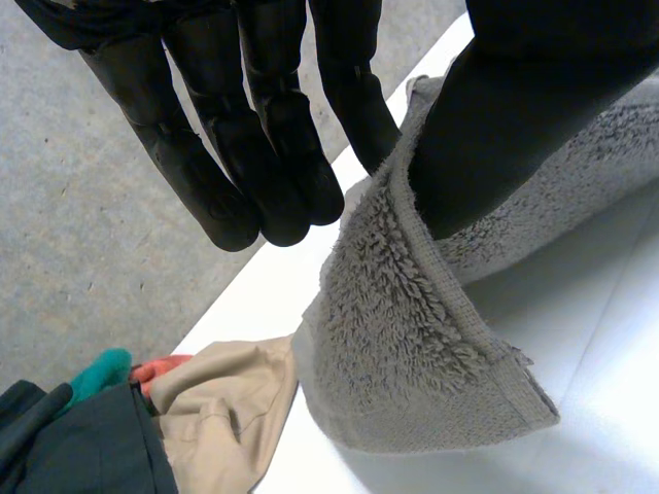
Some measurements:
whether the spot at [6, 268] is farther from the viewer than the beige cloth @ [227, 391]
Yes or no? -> Yes
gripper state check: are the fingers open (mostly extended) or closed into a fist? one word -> Open
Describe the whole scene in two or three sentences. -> A black multi-fingered robot hand is over a white surface, with its thumb against a grey terry towel. A pile of beige, red, green and dark fabric sits at the lower left. Speckled grey floor is visible beyond the edge of the white surface.
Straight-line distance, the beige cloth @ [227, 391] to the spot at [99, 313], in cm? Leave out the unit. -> 31.1
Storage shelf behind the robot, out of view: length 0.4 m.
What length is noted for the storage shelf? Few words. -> 0.4 m
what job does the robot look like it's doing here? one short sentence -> It seems to be handling laundry, probably picking up or folding a grey towel.
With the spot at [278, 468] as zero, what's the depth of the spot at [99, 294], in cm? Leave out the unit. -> 27.9
